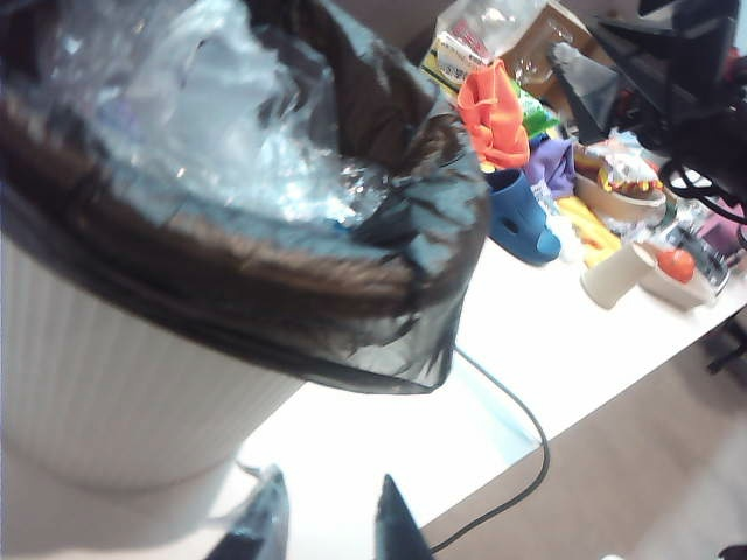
<question>From the fingertips, how far forward (along the gripper axis) is the black garbage bag at pixel (354, 312)?
(a) 9.6cm (b) 2.0cm (c) 4.4cm (d) 20.9cm</question>
<answer>(a) 9.6cm</answer>
<question>Is my end effector aligned on the black garbage bag at pixel (354, 312) inside 1cm?
(a) Yes (b) No</question>
<answer>(b) No</answer>
